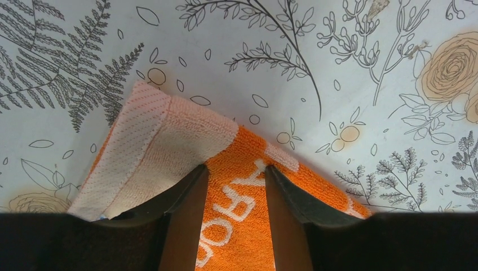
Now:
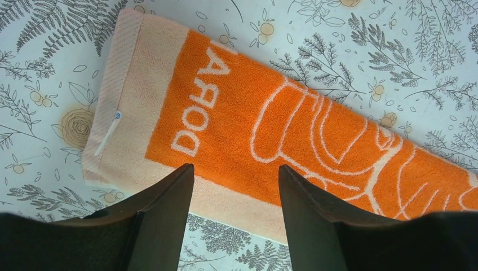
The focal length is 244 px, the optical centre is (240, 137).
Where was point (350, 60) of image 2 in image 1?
[434, 182]
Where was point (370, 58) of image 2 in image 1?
[459, 183]
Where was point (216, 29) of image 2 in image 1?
[276, 123]
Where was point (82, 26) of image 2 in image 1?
[46, 84]
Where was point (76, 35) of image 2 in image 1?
[35, 96]
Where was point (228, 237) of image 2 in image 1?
out of view
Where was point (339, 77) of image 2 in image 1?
[411, 197]
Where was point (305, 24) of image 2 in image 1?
[403, 135]
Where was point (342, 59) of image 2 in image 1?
[425, 180]
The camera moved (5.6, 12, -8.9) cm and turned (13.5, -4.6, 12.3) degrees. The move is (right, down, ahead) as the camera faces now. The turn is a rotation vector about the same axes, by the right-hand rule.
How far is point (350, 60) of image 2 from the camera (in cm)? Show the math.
Same point in image 1: (434, 182)
Lens distortion: small
With the camera's turn undone = (434, 182) rotated by (-13.5, 4.6, -12.3) degrees = (493, 199)
Shift in x = 493 - 350 = 143 px
Pixels from centre = 493 - 240 = 253 px
Depth = (focal length * move right - pixels from centre * move ahead) / shift = (244 * 5.6 - 253 * (-8.9)) / 143 = (1366.4 - (-2251.7)) / 143 = 3618.1 / 143 = 25.3 cm
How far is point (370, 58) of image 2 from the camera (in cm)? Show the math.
Same point in image 1: (459, 183)
Lens distortion: small
With the camera's turn undone = (459, 183) rotated by (-13.5, 4.6, -12.3) degrees = (523, 194)
Shift in x = 523 - 370 = 153 px
Pixels from centre = 523 - 240 = 283 px
Depth = (focal length * move right - pixels from centre * move ahead) / shift = (244 * 5.6 - 283 * (-8.9)) / 153 = (1366.4 - (-2518.7)) / 153 = 3885.1 / 153 = 25.4 cm
